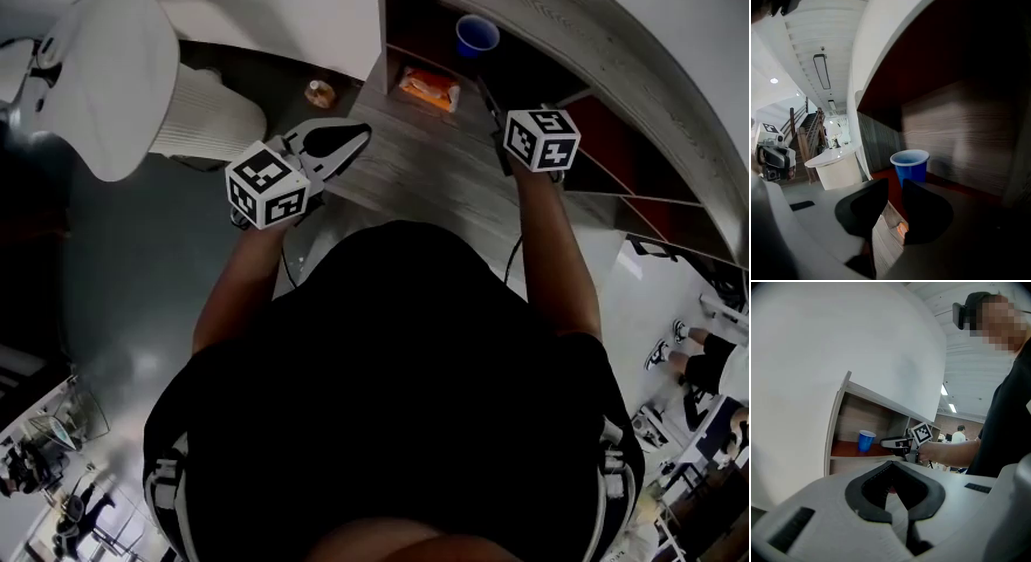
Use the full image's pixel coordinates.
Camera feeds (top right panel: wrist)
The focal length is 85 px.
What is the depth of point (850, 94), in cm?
154.8
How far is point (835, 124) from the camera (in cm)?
108.9
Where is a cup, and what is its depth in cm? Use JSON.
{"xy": [909, 166], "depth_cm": 13.4}
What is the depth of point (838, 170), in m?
0.62
